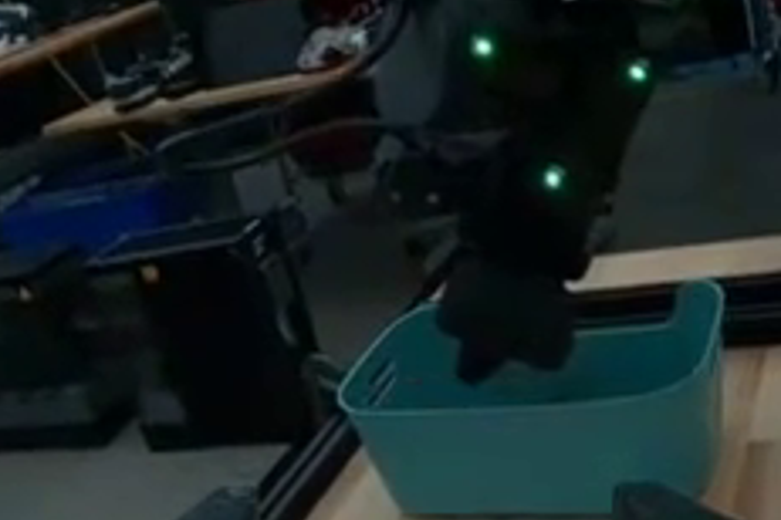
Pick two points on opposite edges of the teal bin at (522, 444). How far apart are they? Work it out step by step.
Real size ≈ 18.6 cm
Opposite edges: (358, 423), (718, 394)
Apparent size = sqrt((718 - 358)^2 + (423 - 394)^2) = 361 px
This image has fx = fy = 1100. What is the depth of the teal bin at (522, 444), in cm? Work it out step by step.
Distance = focal length * real size / apparent size = 1100 * 18.6 / 361 = 56.7 cm
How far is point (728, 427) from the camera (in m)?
0.62
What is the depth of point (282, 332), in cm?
259.4
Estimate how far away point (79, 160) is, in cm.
364.7
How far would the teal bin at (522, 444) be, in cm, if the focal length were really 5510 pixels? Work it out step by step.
Distance = focal length * real size / apparent size = 5510 * 18.6 / 361 = 283.9 cm
